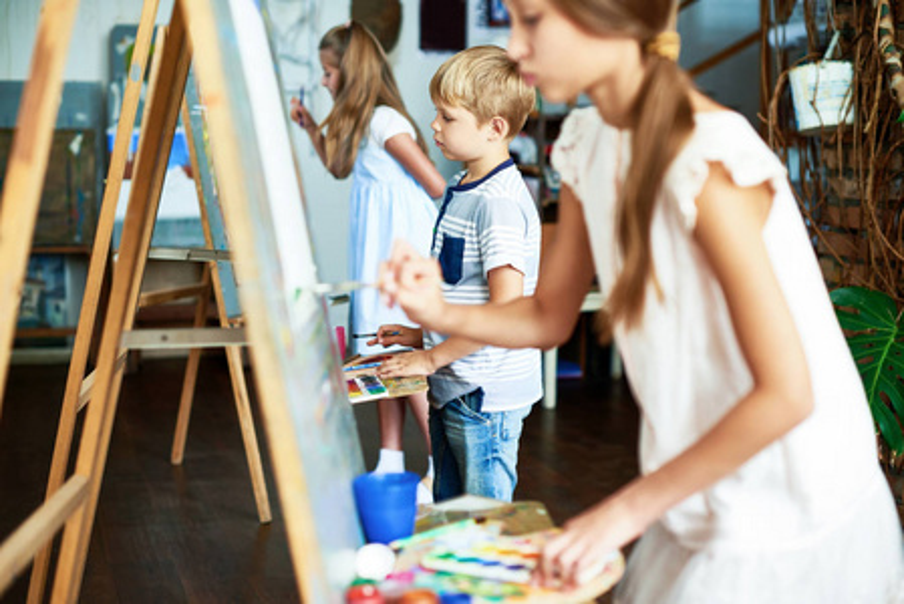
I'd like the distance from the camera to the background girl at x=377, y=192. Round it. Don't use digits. Fourteen feet
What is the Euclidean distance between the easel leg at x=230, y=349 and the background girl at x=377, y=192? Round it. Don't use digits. Two feet
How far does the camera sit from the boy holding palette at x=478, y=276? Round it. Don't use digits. Ten feet
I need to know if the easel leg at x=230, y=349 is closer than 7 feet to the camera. No
